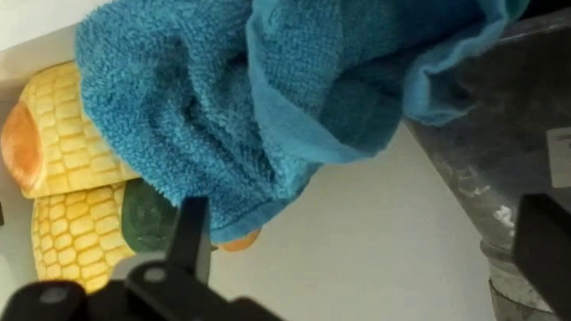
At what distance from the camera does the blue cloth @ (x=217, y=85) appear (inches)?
8.2 in
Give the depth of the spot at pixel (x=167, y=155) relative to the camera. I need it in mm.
231 mm
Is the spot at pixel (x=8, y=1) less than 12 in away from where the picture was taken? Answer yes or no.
Yes
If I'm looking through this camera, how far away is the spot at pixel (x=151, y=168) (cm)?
22.9 cm
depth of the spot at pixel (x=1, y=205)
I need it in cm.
36.1 cm
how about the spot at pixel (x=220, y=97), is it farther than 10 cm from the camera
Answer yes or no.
Yes
